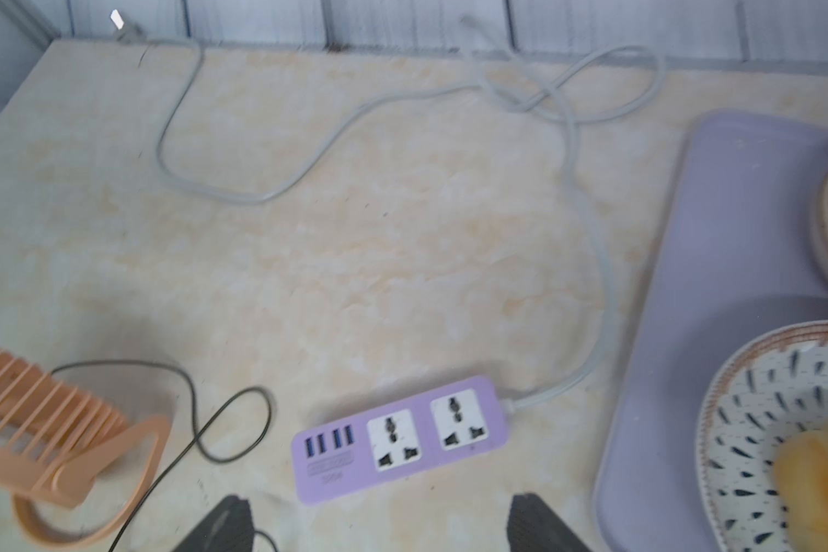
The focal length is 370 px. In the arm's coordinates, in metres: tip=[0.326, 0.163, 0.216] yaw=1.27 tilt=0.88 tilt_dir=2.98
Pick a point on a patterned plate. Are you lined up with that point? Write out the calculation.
Patterned plate: pixel (810, 373)
Going straight down, the gripper lands at: (422, 468)
Error right in the image ≈ 0.259 m
Error up in the image ≈ 0.058 m
Image right, in the arm's axes = (cos(yaw), sin(yaw)) = (cos(1.27), sin(1.27)) = (0.296, 0.955)
Image up, in the arm's axes = (-sin(yaw), cos(yaw)) = (-0.955, 0.296)
Move = error right · image right + error up · image up = 0.259 · (0.296, 0.955) + 0.058 · (-0.955, 0.296) = (0.021, 0.265) m
Target = tip + move = (0.326, 0.163) + (0.021, 0.265) = (0.347, 0.428) m
Distance to move = √(0.021² + 0.265²) = 0.266 m
Lined up (within 0.02 m)? 0.266 ≥ 0.02, so no
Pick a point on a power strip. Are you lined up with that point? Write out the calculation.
Power strip: pixel (420, 433)
Going straight down, the gripper lands at: (422, 468)
Error right in the image ≈ -0.001 m
Error up in the image ≈ 0.022 m
Image right, in the arm's axes = (cos(yaw), sin(yaw)) = (cos(1.27), sin(1.27)) = (0.296, 0.955)
Image up, in the arm's axes = (-sin(yaw), cos(yaw)) = (-0.955, 0.296)
Move = error right · image right + error up · image up = -0.001 · (0.296, 0.955) + 0.022 · (-0.955, 0.296) = (-0.021, 0.006) m
Target = tip + move = (0.326, 0.163) + (-0.021, 0.006) = (0.305, 0.169) m
Distance to move = √((-0.021)² + 0.006²) = 0.022 m
Lined up (within 0.02 m)? 0.022 ≥ 0.02, so no
